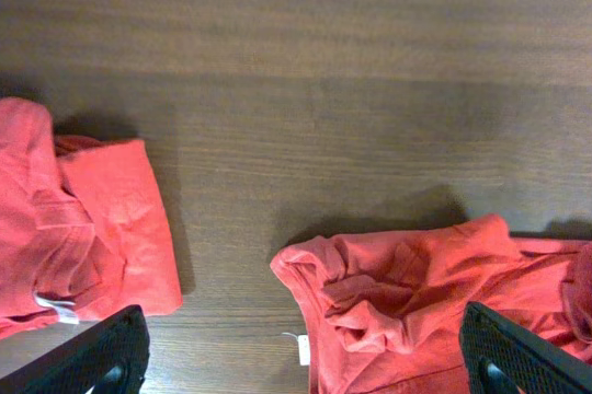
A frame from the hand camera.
Q: How far should the hand move laterally to line up with the cloth @ (x=63, y=240)?
(A) right 22.9 centimetres (B) left 22.9 centimetres
A: (B) left 22.9 centimetres
Q: In the direction the gripper is pointing, how far off is the cloth @ (x=63, y=240)?
(A) 13.2 centimetres (B) 20.8 centimetres
A: (B) 20.8 centimetres
